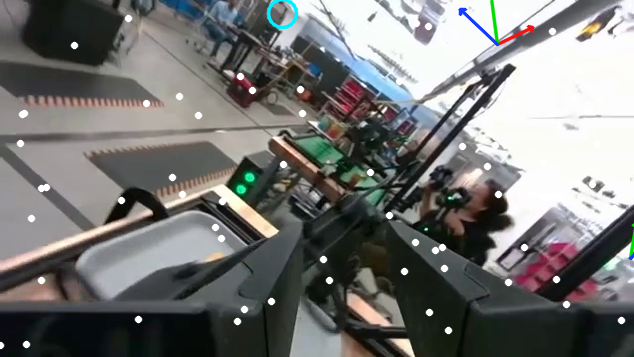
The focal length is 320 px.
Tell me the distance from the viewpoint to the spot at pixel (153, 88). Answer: roughly 11.8 ft
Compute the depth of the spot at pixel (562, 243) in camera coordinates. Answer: roughly 15.3 ft
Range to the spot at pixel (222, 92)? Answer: roughly 17.1 ft
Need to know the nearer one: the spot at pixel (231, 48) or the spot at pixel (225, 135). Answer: the spot at pixel (225, 135)
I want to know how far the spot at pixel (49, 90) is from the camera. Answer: roughly 7.7 ft
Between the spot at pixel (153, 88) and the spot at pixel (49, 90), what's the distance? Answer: roughly 4.3 ft
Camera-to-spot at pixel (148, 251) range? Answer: roughly 1.9 ft
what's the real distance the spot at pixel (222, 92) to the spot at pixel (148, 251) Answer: roughly 16.6 ft
